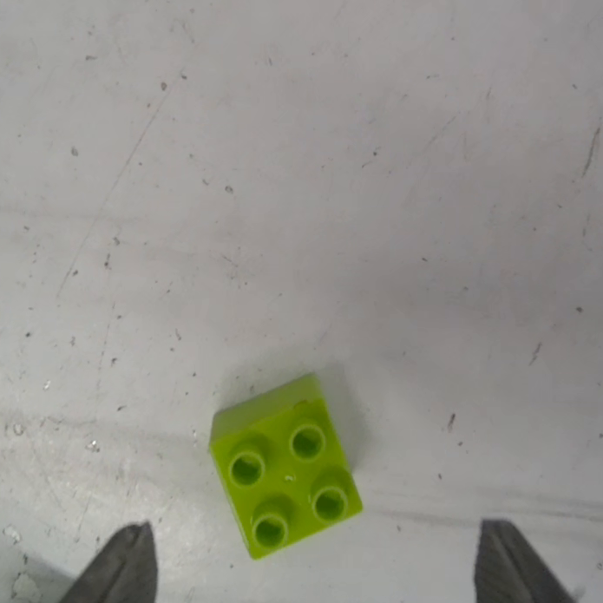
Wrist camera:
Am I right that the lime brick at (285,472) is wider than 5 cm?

No

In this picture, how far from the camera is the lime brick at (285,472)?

About 14.8 cm

